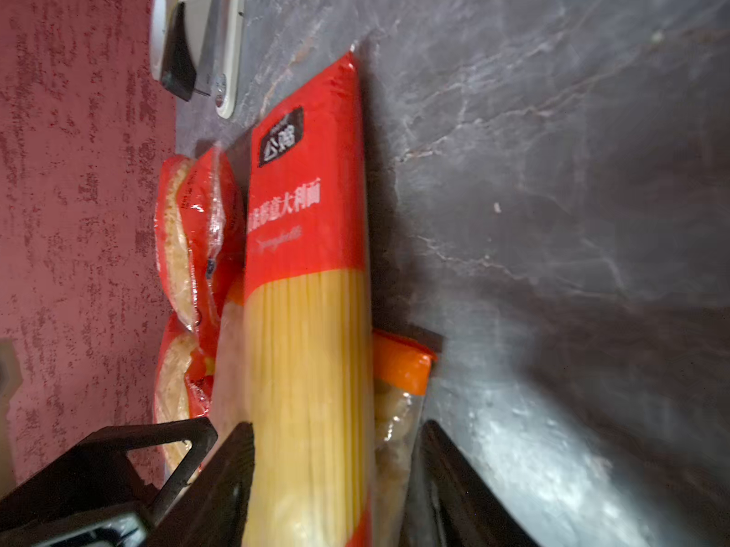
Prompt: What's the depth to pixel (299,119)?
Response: 152mm.

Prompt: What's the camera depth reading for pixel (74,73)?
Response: 398mm.

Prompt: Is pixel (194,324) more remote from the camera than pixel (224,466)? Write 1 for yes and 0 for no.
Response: 1

